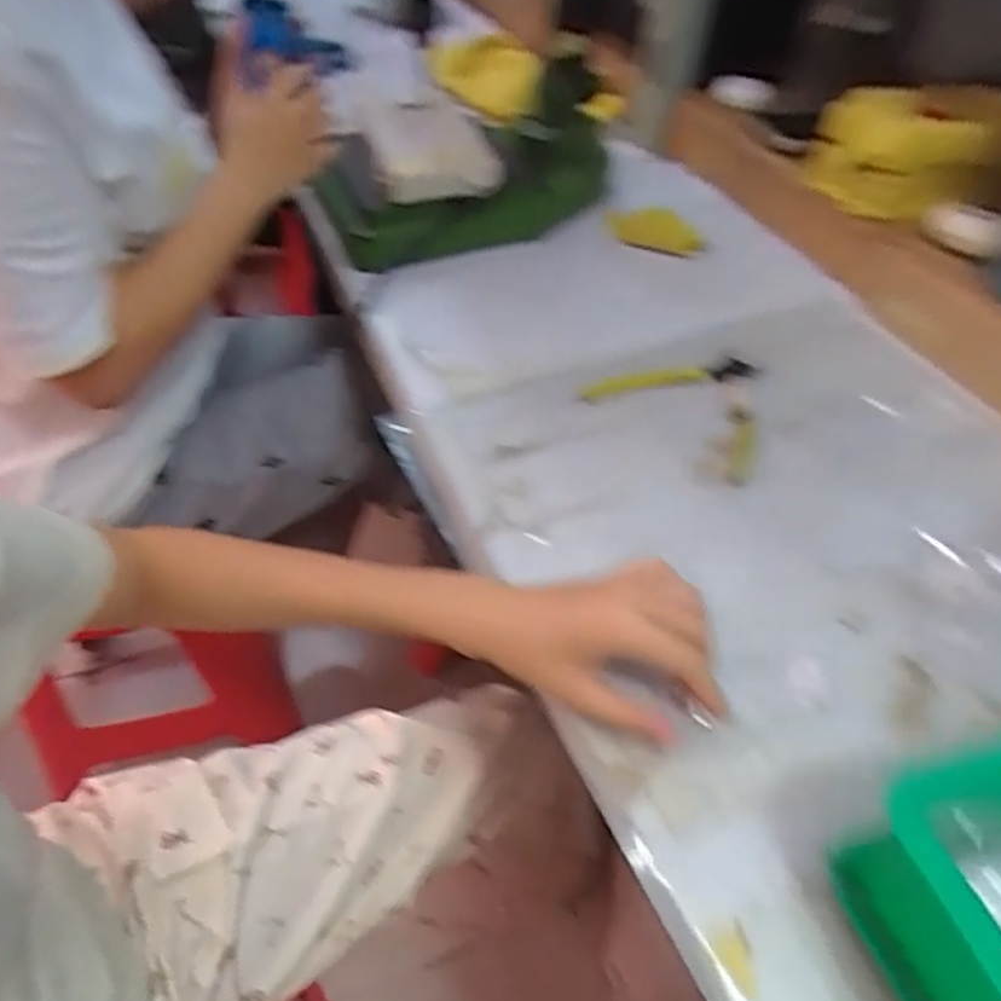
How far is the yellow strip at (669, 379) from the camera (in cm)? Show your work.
Opposite edges: (579, 393), (753, 364)
True size ≈ 13.8 cm
Size in the image = sqrt((753 - 579)^2 + (393 - 364)^2) = 176 px
Focal length ≈ 740 px
Depth = focal length * true size / size in the image = 740 * 13.8 / 176 = 58.0 cm
